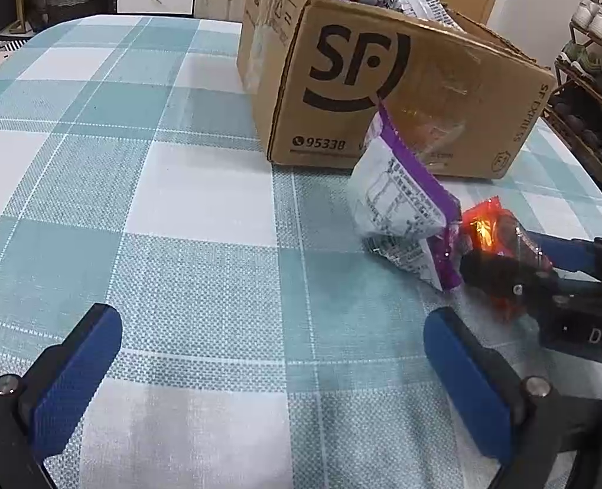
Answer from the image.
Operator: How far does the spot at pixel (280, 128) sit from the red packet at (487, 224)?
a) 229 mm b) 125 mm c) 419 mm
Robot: b
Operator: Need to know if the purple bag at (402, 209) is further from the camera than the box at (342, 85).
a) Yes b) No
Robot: b
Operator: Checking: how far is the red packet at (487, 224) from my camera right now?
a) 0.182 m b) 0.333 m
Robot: a
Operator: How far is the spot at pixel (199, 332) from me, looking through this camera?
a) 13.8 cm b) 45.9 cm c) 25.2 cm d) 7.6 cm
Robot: a
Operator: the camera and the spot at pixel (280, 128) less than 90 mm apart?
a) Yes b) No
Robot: b
